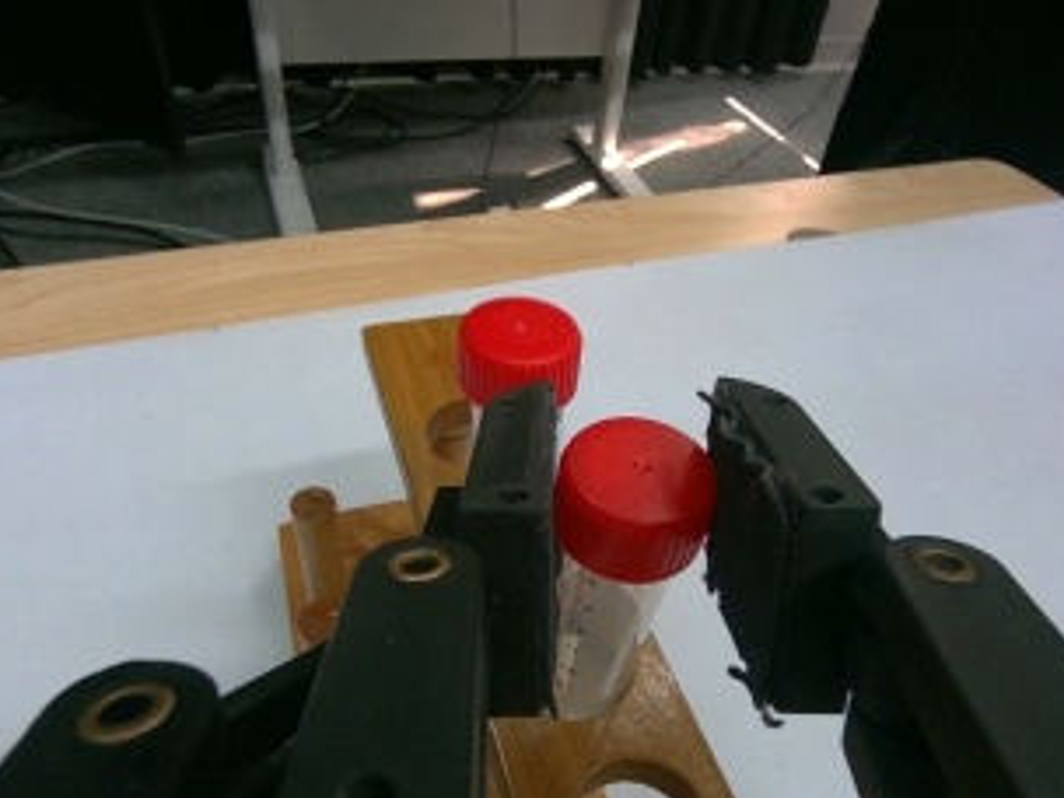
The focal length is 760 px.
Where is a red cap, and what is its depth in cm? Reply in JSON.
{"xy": [638, 488], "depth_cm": 8.8}
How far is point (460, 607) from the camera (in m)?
0.064
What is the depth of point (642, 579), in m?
0.091
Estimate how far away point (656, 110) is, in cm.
210.1
